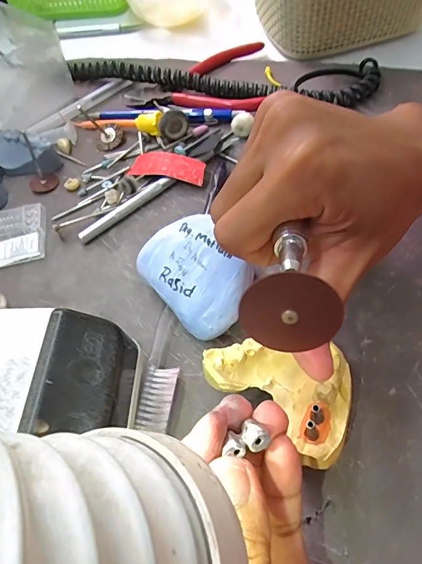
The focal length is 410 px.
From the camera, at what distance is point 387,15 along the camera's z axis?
13.29 inches

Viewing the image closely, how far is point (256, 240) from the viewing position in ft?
0.54

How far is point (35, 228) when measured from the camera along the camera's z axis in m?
0.29

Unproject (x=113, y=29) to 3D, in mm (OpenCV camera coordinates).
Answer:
(-101, -264, 424)

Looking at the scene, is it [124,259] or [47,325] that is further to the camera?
[124,259]

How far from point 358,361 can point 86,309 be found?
6.46 inches

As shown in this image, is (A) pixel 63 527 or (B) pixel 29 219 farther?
(B) pixel 29 219

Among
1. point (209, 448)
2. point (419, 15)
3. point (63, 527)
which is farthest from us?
point (419, 15)

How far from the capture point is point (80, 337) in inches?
7.15

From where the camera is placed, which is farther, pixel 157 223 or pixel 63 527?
pixel 157 223

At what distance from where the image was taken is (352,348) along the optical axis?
22.7 cm

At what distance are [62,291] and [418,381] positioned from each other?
21.7 cm

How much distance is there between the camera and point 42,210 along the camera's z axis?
0.975ft

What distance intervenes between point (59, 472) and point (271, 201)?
11.3cm

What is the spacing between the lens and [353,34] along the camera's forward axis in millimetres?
344

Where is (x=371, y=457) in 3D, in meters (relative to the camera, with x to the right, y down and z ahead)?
(0.079, 0.085, 0.200)

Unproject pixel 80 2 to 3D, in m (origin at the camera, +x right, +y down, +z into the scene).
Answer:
(-0.138, -0.298, 0.434)

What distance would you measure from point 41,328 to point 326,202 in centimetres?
12.8

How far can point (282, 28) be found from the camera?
34.3cm

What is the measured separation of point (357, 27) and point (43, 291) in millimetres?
335

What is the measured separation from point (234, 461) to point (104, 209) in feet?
0.70

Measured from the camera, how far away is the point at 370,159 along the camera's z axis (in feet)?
0.53

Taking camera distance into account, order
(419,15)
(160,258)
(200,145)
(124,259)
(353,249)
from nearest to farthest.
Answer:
(353,249)
(160,258)
(124,259)
(200,145)
(419,15)
